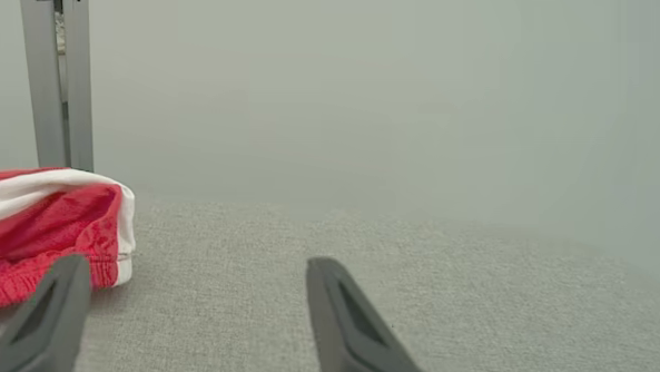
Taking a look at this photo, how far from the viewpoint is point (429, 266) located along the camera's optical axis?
0.39m

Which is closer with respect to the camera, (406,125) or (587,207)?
(406,125)

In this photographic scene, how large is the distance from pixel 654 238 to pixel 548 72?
310mm

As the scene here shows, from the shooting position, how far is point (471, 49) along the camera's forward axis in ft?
2.37

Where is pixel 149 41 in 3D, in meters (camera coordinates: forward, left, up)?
(0.642, 0.212, 0.175)

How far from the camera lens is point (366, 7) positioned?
67.7 centimetres

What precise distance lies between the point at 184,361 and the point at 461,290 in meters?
0.19

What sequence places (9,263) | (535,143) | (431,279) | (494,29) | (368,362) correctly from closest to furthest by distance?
(368,362) → (9,263) → (431,279) → (494,29) → (535,143)

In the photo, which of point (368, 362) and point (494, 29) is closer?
point (368, 362)

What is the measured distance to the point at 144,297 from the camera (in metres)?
0.29

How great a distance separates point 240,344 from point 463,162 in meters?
0.56

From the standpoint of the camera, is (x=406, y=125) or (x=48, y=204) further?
(x=406, y=125)

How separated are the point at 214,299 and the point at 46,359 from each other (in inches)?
9.16

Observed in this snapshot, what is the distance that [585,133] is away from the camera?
798 mm

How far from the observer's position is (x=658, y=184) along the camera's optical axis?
849 mm

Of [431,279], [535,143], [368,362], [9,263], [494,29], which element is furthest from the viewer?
[535,143]

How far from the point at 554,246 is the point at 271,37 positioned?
0.38 metres

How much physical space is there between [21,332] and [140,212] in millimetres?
317

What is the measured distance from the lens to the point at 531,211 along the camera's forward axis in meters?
0.84

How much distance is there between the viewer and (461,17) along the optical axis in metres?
0.70

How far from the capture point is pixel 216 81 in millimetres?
679

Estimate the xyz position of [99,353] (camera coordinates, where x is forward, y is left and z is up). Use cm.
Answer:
(24.2, 10.8, -8.1)

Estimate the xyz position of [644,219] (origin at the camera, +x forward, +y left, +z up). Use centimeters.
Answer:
(87.2, -41.4, -5.0)
